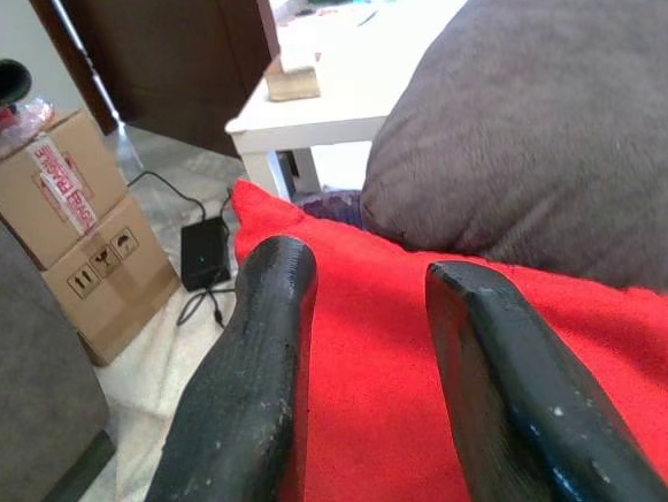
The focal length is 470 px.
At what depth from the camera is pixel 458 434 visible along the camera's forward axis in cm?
8.8

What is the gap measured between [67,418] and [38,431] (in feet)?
0.128

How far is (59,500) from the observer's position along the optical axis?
26.39 inches

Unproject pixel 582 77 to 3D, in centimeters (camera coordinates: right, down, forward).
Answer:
(12.9, -9.0, 23.7)

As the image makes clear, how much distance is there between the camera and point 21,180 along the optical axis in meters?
0.701

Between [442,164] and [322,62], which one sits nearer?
[442,164]

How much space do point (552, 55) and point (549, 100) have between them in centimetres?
4.6

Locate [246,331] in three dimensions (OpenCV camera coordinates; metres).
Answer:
(-0.013, 0.012, 0.068)

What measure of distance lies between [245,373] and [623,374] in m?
0.165

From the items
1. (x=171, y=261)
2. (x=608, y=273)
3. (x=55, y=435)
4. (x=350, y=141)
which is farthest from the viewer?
(x=171, y=261)

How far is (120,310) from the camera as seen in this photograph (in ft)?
2.875

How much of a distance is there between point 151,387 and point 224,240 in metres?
0.353

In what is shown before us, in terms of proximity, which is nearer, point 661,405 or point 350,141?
point 661,405

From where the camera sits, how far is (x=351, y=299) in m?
0.222

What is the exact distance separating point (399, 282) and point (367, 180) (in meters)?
0.088

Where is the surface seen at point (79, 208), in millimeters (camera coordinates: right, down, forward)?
(-433, -72, 792)

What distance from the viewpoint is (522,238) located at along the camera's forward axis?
213 mm

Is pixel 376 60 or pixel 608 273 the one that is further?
pixel 376 60

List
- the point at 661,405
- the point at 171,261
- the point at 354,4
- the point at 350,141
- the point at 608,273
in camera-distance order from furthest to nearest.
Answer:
the point at 354,4, the point at 171,261, the point at 350,141, the point at 608,273, the point at 661,405

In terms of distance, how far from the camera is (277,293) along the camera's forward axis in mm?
79

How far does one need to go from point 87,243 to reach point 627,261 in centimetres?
82.3

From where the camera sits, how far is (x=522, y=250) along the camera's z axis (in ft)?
0.701

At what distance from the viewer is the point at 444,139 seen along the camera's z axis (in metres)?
0.239
